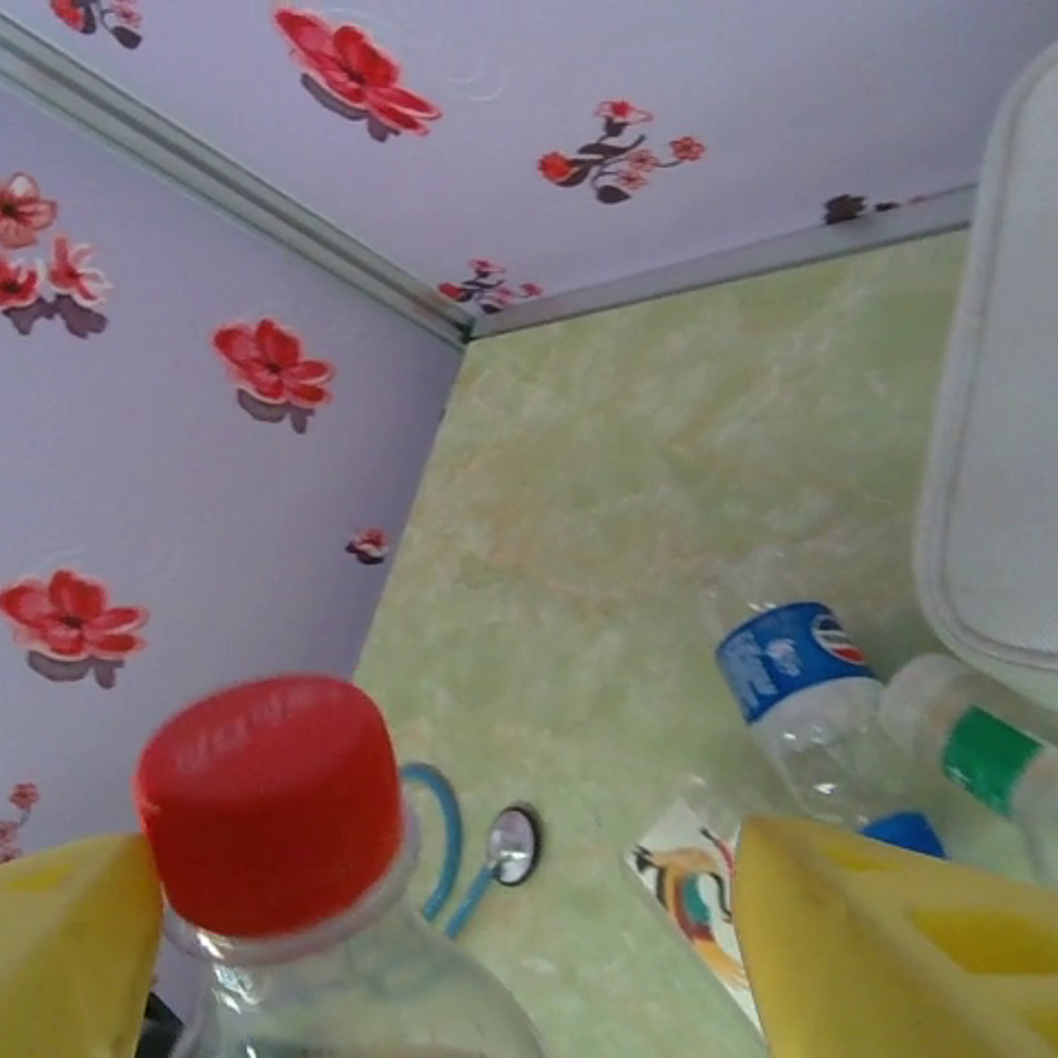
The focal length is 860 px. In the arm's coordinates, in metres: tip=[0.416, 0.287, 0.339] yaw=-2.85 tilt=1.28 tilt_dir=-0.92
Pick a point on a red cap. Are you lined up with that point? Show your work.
Red cap: pixel (270, 772)
Going straight down, the gripper lands at: (445, 866)
Offset right in the picture ≈ -0.004 m
Offset up in the picture ≈ 0.007 m
Picture right, in the arm's axes = (cos(yaw), sin(yaw)) = (cos(-2.85), sin(-2.85)) = (-0.958, -0.287)
Picture up, in the arm's axes = (-sin(yaw), cos(yaw)) = (0.287, -0.958)
Move = offset right × picture right + offset up × picture up = -0.004 × (-0.958, -0.287) + 0.007 × (0.287, -0.958) = (0.006, -0.006) m
Target = tip + move = (0.416, 0.287) + (0.006, -0.006) = (0.422, 0.281) m
Length of the move = √(0.006² + (-0.006)²) = 0.008 m
Lined up (within 0.02 m)? 0.008 < 0.02, so yes
